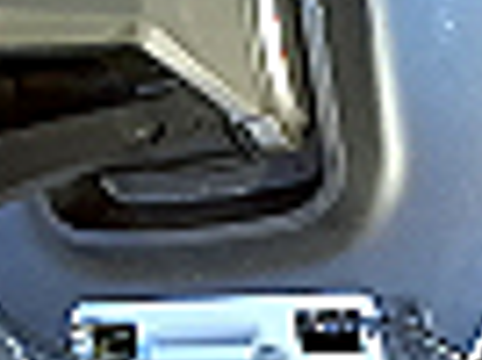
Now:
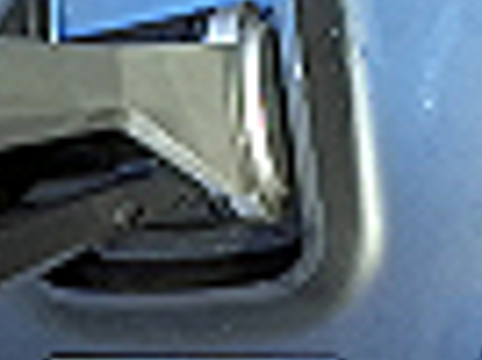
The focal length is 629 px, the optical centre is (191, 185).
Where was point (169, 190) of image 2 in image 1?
[189, 110]
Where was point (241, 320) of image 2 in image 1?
[263, 254]
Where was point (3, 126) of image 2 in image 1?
[22, 25]
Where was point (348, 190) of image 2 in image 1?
[368, 119]
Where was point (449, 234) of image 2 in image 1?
[472, 157]
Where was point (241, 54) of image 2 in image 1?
out of view
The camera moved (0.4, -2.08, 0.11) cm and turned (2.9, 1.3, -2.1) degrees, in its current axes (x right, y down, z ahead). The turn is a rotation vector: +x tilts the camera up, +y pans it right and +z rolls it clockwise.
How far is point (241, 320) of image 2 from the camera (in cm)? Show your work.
Same point in image 1: (263, 254)
Lens distortion: small
Without the rotation = (263, 254) rotated by (-2.9, -1.3, 2.1) degrees = (246, 289)
Disparity in y = 289 - 320 = -31 px
Pixels from centre = 289 - 185 = 104 px
Depth = (focal length × move down - pixels from centre × move ahead) / disparity = (629 × (-2.08) - 104 × 0.11) / (-31) = (-1308.32 - 11.44) / (-31) = -1319.76 / (-31) = 42.6 cm
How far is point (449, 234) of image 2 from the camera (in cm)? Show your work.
Same point in image 1: (472, 157)
Lens distortion: small
Without the rotation = (472, 157) rotated by (-2.9, -1.3, 2.1) degrees = (455, 199)
Disparity in y = 199 - 234 = -35 px
Pixels from centre = 199 - 185 = 14 px
Depth = (focal length × move down - pixels from centre × move ahead) / disparity = (629 × (-2.08) - 14 × 0.11) / (-35) = (-1308.32 - 1.54) / (-35) = -1309.86 / (-35) = 37.4 cm
